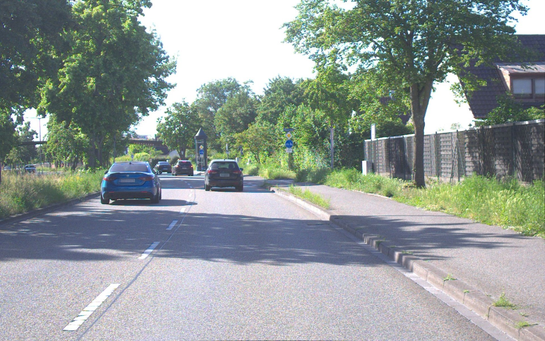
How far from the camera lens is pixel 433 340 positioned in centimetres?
829

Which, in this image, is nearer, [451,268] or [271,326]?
[271,326]

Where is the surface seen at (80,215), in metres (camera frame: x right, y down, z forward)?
(-5.10, 1.29, 26.04)

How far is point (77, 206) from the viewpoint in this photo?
30418 mm

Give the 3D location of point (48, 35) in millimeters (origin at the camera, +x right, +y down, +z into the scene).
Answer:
(-5951, -3496, 26109)

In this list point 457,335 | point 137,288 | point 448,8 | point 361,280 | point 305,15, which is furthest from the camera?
point 305,15

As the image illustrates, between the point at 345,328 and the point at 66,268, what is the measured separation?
18.6 feet

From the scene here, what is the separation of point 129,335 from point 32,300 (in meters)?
2.39

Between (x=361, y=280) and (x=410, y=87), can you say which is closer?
(x=361, y=280)

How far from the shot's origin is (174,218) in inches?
969

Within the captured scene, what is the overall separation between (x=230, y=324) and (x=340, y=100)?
135 feet

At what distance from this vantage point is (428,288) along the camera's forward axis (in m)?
11.5

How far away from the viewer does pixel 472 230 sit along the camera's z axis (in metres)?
17.6

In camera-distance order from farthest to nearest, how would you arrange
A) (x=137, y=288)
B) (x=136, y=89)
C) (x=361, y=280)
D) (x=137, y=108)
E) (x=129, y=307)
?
(x=137, y=108), (x=136, y=89), (x=361, y=280), (x=137, y=288), (x=129, y=307)

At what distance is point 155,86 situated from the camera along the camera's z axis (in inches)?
2563

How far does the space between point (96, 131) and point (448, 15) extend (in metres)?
31.7

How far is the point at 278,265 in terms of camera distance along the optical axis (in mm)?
13875

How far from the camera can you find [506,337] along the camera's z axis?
8374 millimetres

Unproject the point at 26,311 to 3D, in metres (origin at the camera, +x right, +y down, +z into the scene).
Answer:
(-2.43, 1.43, 9.68)

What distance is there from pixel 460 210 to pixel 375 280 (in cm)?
992

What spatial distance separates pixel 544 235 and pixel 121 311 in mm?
8315

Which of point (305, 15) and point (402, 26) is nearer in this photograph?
point (402, 26)

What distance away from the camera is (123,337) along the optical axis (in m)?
8.31
